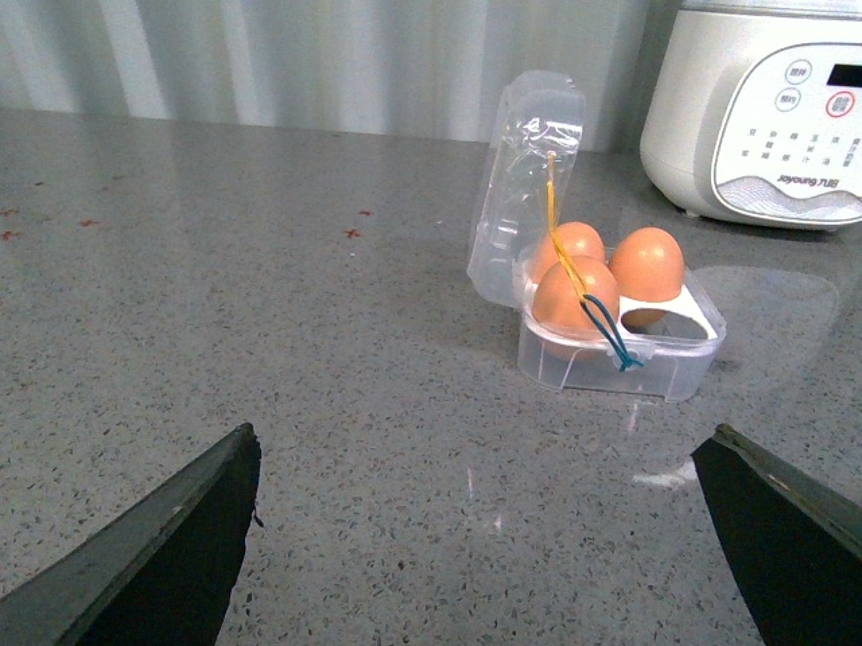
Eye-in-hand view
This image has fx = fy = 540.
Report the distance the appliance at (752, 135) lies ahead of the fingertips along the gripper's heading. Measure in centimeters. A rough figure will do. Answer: ~36 cm
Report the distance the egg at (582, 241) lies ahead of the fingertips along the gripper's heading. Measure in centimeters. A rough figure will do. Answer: ~20 cm
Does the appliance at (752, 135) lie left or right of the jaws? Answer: right
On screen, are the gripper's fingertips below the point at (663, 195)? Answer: yes
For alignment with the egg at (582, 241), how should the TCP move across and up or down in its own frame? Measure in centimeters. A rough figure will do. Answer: 7 cm to the right and 3 cm down
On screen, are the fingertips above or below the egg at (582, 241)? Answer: below
